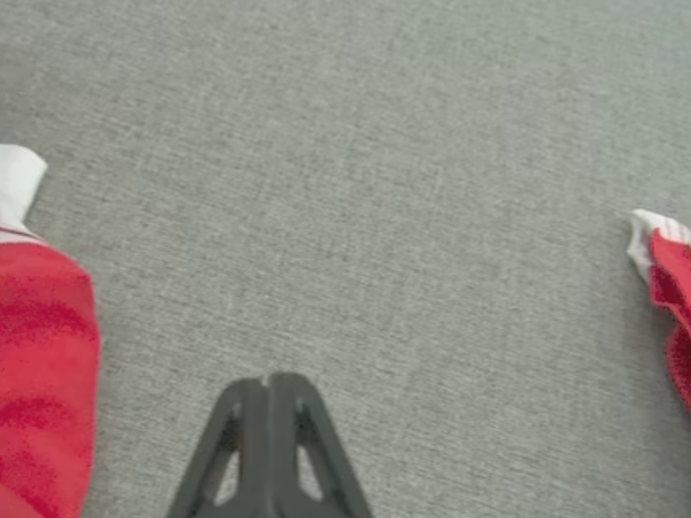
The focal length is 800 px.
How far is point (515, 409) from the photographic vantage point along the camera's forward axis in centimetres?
23.5

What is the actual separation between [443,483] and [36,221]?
0.444ft

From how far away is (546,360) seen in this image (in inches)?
9.73

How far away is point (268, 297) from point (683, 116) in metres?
0.192

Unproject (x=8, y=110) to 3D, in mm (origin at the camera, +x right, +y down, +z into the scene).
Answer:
(-103, -46, 237)

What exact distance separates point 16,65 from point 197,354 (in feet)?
0.372

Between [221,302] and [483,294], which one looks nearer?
[221,302]

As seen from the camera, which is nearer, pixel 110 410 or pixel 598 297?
pixel 110 410

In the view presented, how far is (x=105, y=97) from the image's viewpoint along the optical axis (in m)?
0.251

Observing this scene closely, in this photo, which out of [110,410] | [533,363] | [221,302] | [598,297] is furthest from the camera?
[598,297]

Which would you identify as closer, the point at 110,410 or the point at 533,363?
the point at 110,410

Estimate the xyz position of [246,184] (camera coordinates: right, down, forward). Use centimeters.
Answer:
(-3.1, -2.3, 24.8)

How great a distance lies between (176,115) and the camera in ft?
0.835

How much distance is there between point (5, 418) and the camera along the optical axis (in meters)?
0.160

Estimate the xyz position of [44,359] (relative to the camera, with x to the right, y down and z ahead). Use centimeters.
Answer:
(-6.7, 2.2, 16.9)

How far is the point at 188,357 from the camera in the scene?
8.36 inches

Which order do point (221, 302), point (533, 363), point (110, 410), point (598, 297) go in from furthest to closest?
1. point (598, 297)
2. point (533, 363)
3. point (221, 302)
4. point (110, 410)

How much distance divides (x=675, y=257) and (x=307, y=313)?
4.71 inches

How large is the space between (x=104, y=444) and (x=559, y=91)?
8.49 inches

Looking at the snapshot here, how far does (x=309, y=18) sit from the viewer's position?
0.980ft

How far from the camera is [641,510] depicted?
231 millimetres

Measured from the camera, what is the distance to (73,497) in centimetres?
16.3

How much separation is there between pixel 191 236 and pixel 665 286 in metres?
0.146
